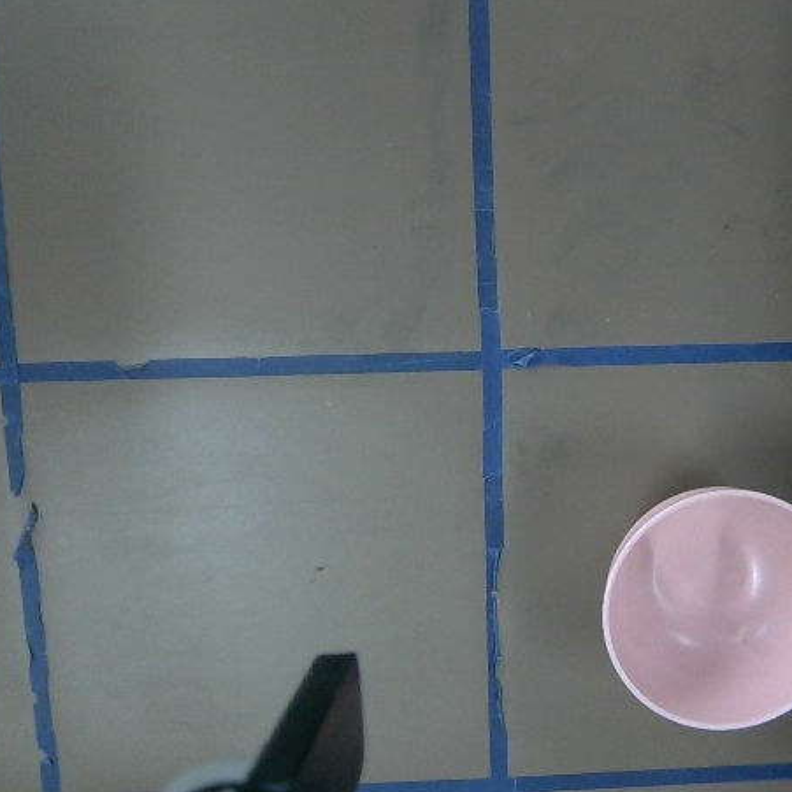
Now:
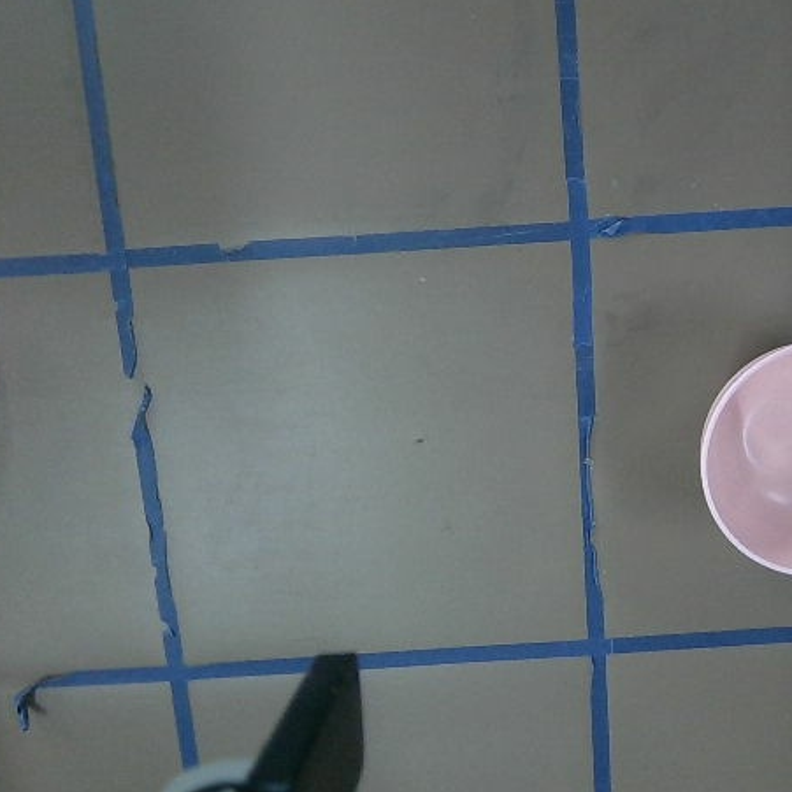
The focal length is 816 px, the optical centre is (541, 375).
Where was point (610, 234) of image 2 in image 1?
[522, 365]
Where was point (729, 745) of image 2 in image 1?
out of view
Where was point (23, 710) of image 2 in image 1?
out of view
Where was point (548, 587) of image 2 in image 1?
[450, 723]
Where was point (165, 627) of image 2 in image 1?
[43, 756]
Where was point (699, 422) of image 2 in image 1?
[606, 563]
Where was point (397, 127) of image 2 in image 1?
[307, 251]
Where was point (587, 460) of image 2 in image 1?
[494, 593]
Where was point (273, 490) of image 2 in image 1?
[163, 616]
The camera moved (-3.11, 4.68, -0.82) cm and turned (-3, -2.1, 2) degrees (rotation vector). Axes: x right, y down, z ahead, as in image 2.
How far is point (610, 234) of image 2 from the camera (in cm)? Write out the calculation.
Match in image 1: (522, 365)
Lens distortion: small
Corrected for the turn = (522, 365) rotated by (3, 2.1, -2) degrees = (551, 322)
Disparity in y = 322 - 234 = 88 px
Pixels from centre = 322 - 375 = -53 px
Depth = (focal length * move down - pixels from centre * move ahead) / disparity = (816 * 4.68 - (-53) * (-0.82)) / 88 = (3818.88 - 43.46) / 88 = 3775.42 / 88 = 42.9 cm
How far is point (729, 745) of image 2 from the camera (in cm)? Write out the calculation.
Match in image 1: out of view, so can't triangulate
Depth ~ 48.2 cm
